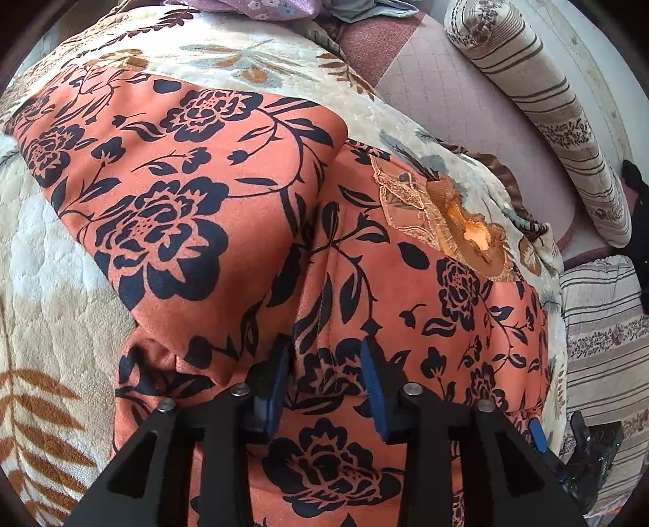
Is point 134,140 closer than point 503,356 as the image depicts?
Yes

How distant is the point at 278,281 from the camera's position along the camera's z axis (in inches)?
5.26

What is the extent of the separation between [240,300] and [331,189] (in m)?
0.114

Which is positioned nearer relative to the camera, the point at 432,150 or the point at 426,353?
the point at 426,353

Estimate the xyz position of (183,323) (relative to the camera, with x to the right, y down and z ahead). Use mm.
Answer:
(-48, 15, 74)

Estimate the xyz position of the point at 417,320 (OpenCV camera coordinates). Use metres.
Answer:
(0.063, 0.028, 0.158)

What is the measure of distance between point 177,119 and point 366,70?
33.6 centimetres

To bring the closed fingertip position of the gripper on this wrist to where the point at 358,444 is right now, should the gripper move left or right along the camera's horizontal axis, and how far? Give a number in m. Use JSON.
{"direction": "right", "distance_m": 0.020}

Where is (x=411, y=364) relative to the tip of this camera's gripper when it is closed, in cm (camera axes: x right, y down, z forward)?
(5.6, 1.9, 1.4)

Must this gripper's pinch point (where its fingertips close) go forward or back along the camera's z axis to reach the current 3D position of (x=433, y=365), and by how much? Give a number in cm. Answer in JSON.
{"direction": "forward", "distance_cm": 2.1}

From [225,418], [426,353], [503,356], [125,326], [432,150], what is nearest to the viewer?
[225,418]

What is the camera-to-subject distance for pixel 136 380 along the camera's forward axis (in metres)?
0.073

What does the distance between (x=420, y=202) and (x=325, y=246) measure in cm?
11.7

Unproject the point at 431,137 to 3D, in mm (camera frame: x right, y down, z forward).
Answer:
(179, -234, 336)

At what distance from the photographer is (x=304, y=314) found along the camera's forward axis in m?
0.131

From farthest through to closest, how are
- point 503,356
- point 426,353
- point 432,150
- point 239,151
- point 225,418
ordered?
point 432,150
point 503,356
point 426,353
point 239,151
point 225,418

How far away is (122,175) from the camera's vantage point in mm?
100

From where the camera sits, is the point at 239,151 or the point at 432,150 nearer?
the point at 239,151

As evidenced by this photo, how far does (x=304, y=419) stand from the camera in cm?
11.3

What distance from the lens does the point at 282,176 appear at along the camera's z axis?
11.0 centimetres

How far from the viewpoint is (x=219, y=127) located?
126mm

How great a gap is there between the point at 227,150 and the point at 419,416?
0.149m

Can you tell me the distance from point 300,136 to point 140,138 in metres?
0.108

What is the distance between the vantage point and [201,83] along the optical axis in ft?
0.501

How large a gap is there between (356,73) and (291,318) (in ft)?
1.223

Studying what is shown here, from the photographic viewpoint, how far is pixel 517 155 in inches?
13.21

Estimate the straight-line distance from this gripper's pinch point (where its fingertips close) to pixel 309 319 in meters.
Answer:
0.015
